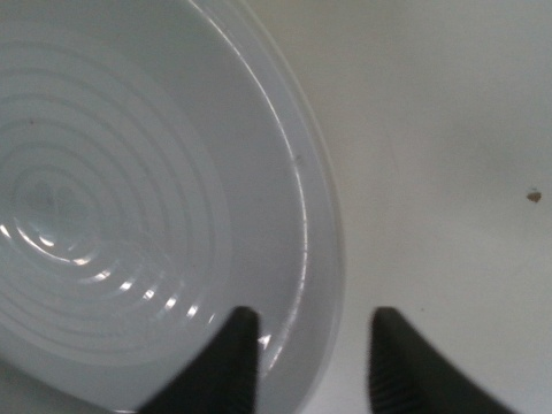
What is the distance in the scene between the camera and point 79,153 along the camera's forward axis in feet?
0.561

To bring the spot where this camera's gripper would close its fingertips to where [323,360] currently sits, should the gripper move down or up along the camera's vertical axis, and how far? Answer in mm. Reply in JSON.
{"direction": "down", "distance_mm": 22}

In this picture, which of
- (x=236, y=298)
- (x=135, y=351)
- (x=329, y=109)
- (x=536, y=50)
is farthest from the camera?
(x=135, y=351)

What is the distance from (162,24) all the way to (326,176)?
0.063 m

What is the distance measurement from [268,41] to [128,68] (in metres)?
0.043

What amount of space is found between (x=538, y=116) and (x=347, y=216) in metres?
0.058

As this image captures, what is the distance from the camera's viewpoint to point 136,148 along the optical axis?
16.4 cm

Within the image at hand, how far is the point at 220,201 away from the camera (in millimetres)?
161

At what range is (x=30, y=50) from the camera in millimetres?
163

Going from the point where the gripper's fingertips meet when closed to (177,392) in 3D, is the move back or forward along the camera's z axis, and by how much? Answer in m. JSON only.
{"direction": "back", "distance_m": 0.039}

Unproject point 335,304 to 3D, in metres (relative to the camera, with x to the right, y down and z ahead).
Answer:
(0.019, 0.032, 0.170)

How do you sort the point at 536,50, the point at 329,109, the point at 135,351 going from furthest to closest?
the point at 135,351 → the point at 329,109 → the point at 536,50

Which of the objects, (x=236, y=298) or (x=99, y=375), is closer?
(x=236, y=298)

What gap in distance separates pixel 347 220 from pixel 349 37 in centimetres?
5.3

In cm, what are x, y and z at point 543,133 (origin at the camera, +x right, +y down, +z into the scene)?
(6.8, -1.9, 13.3)

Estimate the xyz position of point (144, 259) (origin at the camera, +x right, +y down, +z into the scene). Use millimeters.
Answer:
(-45, 18, 179)

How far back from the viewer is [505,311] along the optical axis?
0.502 feet

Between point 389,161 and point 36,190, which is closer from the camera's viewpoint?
point 389,161

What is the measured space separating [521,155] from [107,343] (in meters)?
0.154

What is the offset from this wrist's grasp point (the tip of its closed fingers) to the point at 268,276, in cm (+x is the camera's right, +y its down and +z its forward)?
(-1.1, -0.9, 4.6)

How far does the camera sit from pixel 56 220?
18.4 cm

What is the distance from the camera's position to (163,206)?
168mm

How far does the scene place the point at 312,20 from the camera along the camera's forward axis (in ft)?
0.459

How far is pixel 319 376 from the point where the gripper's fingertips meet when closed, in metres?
0.071

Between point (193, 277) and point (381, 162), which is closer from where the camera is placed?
point (381, 162)

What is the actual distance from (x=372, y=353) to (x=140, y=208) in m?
0.094

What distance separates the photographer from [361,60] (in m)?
0.140
